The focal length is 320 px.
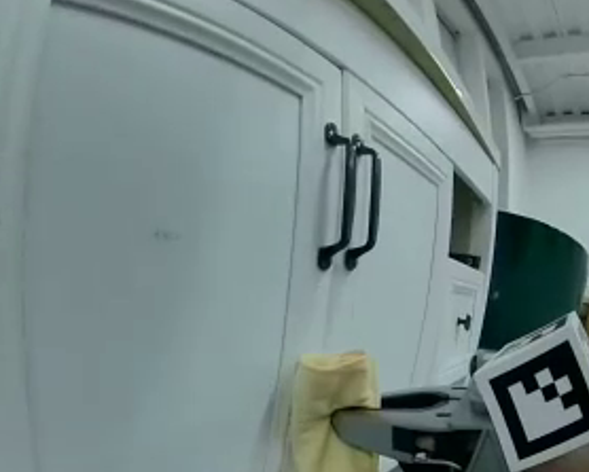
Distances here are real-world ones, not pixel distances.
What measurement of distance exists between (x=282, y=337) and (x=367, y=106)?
245mm

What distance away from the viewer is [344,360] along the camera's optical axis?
245mm

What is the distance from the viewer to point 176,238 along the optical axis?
0.183m

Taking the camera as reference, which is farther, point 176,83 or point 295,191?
point 295,191

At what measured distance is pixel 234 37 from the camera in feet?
0.716

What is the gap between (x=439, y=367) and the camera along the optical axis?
530mm

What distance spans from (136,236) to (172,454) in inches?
5.92

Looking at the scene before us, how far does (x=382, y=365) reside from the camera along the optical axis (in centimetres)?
38.0

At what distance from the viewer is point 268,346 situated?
0.779 ft

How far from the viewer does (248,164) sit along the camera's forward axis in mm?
227

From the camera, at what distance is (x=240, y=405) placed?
8.54 inches

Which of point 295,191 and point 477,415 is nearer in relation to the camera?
point 477,415

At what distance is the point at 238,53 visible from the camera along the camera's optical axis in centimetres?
22.2

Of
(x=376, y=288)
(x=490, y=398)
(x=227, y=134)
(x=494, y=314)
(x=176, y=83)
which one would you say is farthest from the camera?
(x=494, y=314)

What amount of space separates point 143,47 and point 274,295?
0.188 m

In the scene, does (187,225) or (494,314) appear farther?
(494,314)

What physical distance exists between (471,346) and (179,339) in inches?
27.86

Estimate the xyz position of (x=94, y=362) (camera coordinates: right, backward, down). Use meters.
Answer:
(-0.107, -0.140, 0.066)

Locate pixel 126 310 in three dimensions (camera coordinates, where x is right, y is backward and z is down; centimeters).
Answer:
(-9.2, -15.7, 3.9)

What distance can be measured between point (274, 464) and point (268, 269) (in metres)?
0.183

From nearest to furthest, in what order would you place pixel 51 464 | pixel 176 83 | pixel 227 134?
pixel 51 464
pixel 176 83
pixel 227 134

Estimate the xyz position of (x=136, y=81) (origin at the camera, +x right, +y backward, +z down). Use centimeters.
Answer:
(-8.4, -16.8, -9.4)

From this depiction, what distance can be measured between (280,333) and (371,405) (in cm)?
9.7
